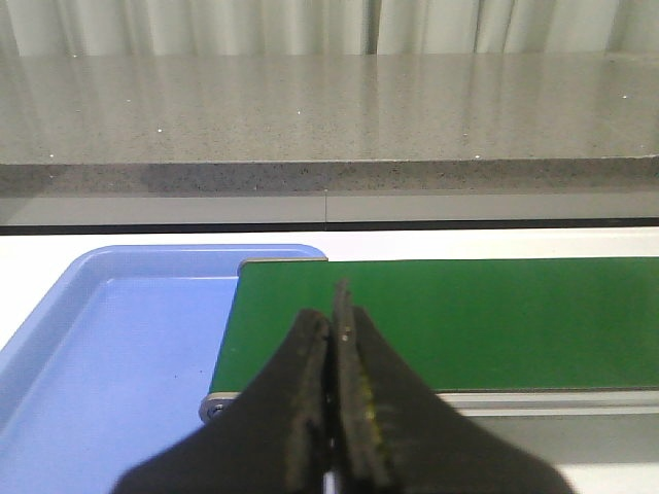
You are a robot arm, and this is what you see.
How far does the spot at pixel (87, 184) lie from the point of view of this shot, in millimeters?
596 mm.
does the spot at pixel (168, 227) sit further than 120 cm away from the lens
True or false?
False.
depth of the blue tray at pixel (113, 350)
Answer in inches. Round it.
18 in.
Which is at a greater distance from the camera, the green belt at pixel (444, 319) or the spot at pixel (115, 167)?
The spot at pixel (115, 167).
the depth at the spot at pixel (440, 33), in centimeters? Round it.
104 cm.
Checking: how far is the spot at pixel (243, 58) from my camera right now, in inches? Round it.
41 in.
